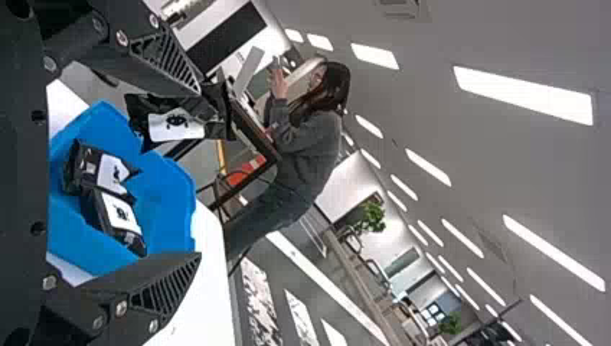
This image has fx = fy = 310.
The spot at pixel (512,101) appears at a camera distance of 2.56 m.
The estimated distance from the spot at pixel (118,149) to the spot at pixel (304,291) is 3.53 m.
Along the camera's viewing axis, the spot at pixel (111,108) is 0.56 m out.
Relative to the camera, the spot at pixel (118,149) sits at a depth of 0.58 m.
In this photo, of the spot at pixel (324,313) and the spot at pixel (250,277), the one closer to the camera is the spot at pixel (250,277).
